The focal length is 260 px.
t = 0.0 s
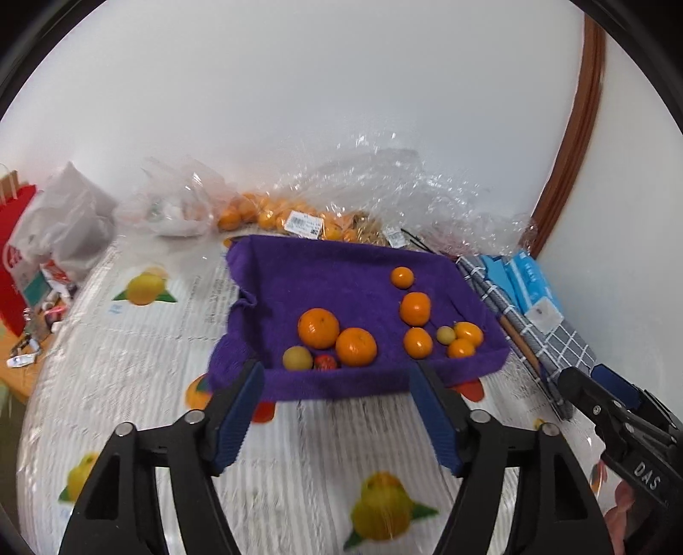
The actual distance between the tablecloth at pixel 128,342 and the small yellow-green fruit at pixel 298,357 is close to 7.2 inches.
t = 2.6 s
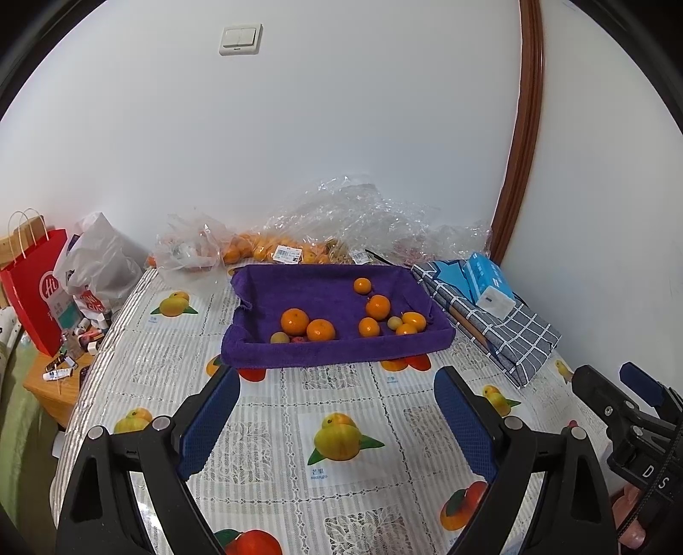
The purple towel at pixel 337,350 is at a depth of 13.6 inches.
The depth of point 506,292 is 18.3 inches.
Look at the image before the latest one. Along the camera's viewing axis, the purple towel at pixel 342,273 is 14.6 inches out.
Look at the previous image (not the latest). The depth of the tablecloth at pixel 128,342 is 8.1 inches.
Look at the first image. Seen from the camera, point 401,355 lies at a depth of 11.2 inches.
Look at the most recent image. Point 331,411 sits 11.6 inches from the camera.
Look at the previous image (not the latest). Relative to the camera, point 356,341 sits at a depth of 9.8 inches.
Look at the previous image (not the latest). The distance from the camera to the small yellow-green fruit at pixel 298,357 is 8.9 inches.
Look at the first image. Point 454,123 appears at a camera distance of 16.3 inches.
